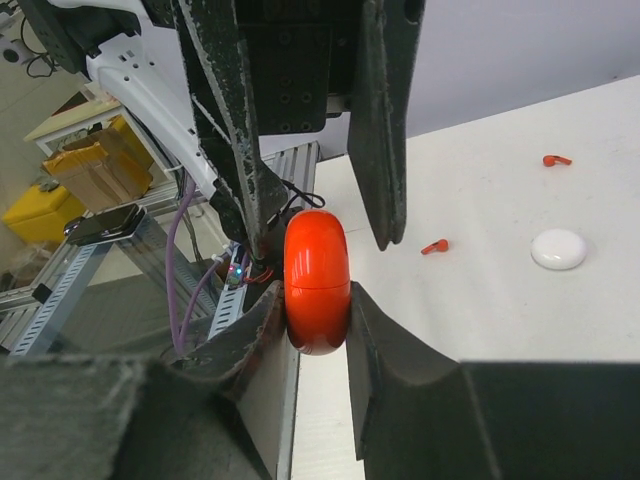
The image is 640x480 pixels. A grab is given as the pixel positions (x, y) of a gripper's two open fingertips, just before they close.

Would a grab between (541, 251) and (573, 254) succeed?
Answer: No

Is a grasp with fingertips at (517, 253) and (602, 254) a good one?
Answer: Yes

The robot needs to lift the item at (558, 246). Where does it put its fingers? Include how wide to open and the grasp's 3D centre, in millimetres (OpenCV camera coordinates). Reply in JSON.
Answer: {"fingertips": [[520, 249], [598, 256]], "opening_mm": 72, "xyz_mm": [249, 10, 408]}

